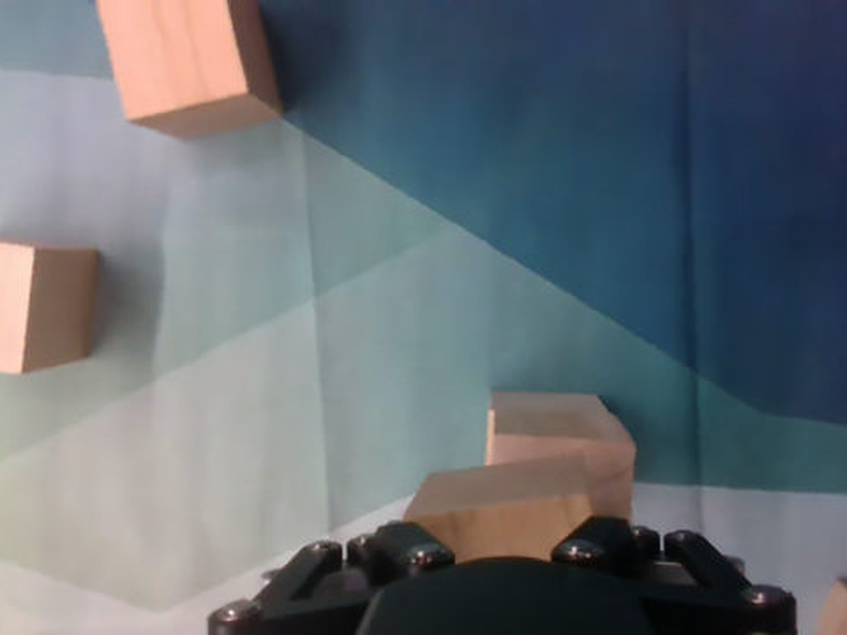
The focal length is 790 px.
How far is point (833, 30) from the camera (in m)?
0.458
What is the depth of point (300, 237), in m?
0.454
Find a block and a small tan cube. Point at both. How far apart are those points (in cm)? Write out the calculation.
Block: pixel (20, 284), depth ≈ 39.4 cm
Small tan cube: pixel (544, 424), depth ≈ 37.1 cm
Offset in the image plane ≈ 26.5 cm
Depth offset = 39.4 - 37.1 = 2.3 cm
Straight-line distance = √(offset in the image plane² + depth offset²) = √(26.5² + 2.3²) = 26.6 cm
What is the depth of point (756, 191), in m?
0.458
